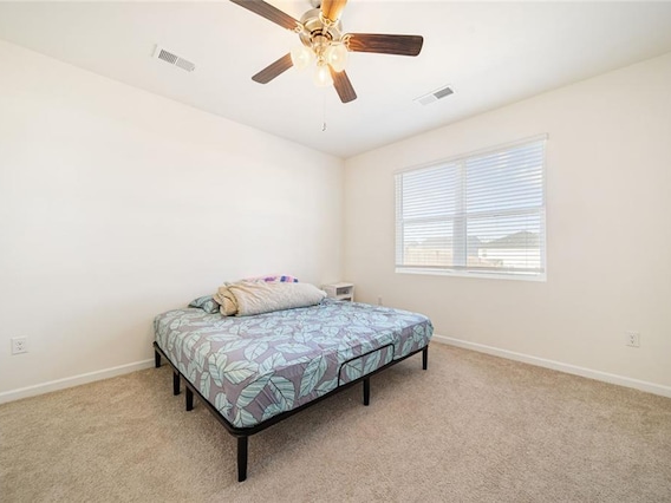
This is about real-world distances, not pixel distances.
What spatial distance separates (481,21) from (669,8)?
1106mm

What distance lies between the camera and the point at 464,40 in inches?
74.6

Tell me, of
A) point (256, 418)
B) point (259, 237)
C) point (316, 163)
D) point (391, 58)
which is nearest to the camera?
point (256, 418)

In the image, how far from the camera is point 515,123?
2651 millimetres

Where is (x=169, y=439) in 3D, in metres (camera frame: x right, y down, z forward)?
(-0.95, 1.08, 1.61)

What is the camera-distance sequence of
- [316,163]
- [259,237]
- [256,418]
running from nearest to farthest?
[256,418] < [259,237] < [316,163]

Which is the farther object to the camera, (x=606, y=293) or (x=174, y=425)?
(x=606, y=293)

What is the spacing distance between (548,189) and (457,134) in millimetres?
1137

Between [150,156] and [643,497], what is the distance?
3.98 metres

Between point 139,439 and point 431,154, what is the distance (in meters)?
3.66

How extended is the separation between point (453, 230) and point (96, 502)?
337 cm

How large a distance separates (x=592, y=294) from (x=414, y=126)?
244 cm

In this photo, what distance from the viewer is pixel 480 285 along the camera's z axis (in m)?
2.88

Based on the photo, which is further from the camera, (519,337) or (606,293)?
(519,337)

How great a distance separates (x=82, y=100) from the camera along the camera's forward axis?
235cm

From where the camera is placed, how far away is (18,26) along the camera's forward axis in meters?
1.95

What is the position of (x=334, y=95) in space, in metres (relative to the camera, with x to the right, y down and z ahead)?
(0.01, -1.49, 2.61)

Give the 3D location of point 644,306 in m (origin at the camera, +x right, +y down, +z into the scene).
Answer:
(2.41, 0.43, 2.03)

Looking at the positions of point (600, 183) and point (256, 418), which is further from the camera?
point (600, 183)

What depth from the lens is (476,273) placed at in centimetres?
296

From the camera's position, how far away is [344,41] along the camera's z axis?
1.60 metres

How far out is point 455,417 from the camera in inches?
69.4

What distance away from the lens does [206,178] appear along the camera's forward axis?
298 cm
